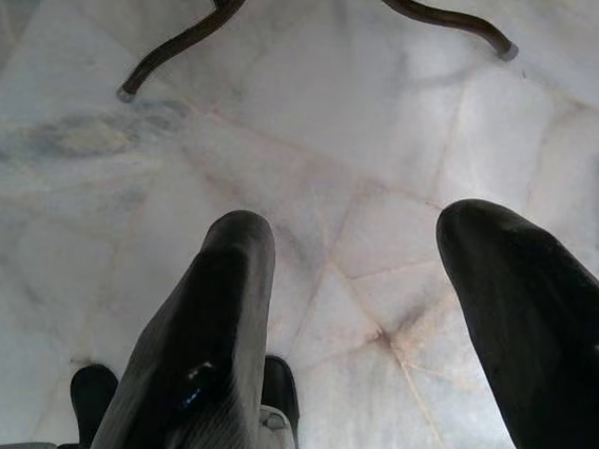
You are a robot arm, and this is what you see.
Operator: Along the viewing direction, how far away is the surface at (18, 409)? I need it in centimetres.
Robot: 62.9
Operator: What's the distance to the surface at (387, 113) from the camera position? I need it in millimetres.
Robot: 676
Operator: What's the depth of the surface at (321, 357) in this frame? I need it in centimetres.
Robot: 61.7
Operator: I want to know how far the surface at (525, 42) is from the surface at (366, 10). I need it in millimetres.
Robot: 267
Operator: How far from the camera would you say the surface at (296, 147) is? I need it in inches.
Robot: 26.4
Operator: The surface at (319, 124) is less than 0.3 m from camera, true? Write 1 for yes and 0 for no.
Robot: 0
